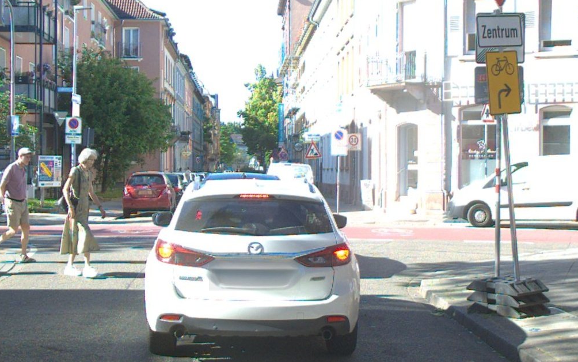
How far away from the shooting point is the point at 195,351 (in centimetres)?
798

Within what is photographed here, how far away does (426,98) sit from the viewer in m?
31.5

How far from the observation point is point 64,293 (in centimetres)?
1172

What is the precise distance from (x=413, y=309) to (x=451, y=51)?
843 inches

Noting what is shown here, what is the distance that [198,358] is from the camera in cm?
779

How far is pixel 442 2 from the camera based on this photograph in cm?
3120

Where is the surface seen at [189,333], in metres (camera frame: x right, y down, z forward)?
(-0.78, 1.14, 7.25)

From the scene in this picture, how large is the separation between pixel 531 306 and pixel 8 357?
5.12 meters

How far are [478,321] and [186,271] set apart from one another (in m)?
3.59

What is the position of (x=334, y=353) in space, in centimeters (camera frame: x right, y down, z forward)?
(40, 143, 808)

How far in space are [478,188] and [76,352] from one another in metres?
19.1

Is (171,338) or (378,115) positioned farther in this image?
(378,115)

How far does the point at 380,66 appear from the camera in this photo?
35.3 m

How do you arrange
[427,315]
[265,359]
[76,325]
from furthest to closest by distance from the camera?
[427,315], [76,325], [265,359]

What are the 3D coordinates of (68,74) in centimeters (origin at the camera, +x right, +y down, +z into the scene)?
(-1035, -475, 4358)

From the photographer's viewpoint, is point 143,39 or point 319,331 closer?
point 319,331

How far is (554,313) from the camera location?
9430mm

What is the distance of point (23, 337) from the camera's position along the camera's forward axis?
28.7 feet

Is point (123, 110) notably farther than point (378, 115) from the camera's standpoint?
Yes

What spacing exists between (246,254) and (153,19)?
64.8 m

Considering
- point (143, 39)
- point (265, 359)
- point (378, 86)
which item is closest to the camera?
point (265, 359)

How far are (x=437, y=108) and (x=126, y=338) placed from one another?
23.8 metres

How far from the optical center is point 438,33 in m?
31.3
